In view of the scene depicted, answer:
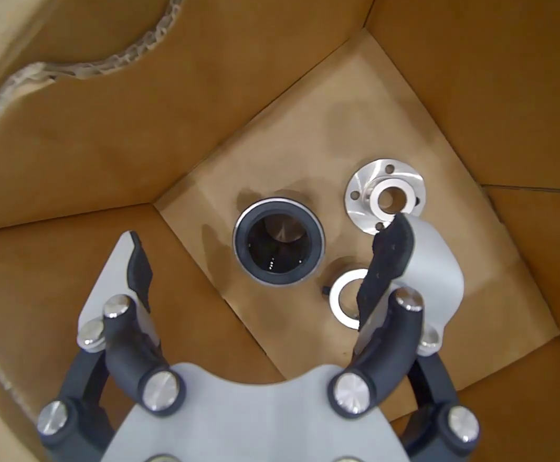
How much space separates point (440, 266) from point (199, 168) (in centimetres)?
18.1

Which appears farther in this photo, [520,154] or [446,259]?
[520,154]

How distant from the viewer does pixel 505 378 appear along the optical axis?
0.662 feet

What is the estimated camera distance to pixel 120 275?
9.0 cm

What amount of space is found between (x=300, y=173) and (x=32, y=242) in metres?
0.17

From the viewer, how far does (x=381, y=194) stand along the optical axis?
192 millimetres

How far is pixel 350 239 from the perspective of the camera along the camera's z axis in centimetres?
20.1

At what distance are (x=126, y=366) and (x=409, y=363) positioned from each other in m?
0.07

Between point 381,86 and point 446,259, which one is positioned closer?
point 446,259

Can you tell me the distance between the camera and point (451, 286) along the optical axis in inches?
3.14

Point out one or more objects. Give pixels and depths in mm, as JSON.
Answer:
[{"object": "bearing", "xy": [278, 238], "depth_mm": 200}]

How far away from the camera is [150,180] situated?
0.17m

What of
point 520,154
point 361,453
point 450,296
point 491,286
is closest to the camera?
point 361,453

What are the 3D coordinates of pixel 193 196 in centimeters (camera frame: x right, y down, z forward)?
(-7.5, -2.8, 20.9)

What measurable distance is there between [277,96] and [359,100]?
0.199ft

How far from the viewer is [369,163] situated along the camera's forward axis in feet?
0.59

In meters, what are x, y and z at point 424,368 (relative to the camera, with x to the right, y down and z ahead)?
(0.044, 0.042, 0.077)

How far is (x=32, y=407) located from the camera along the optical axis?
9.0 cm
